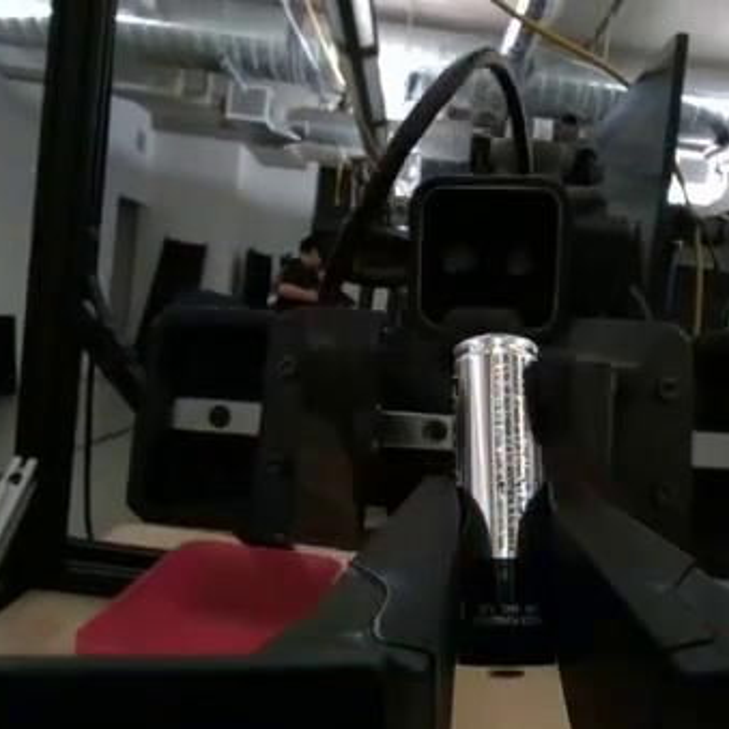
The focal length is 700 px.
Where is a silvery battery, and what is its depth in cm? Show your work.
Location: (495, 444)
Edges: (493, 336), (501, 557)
Size in the image = sqrt((501 - 493)^2 + (557 - 336)^2) = 221 px
Real size ≈ 3.5 cm
Depth = focal length * real size / size in the image = 700 * 3.5 / 221 = 11.1 cm
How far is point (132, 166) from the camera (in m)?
5.19
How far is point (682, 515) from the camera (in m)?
0.17
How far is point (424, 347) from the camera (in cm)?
21.0
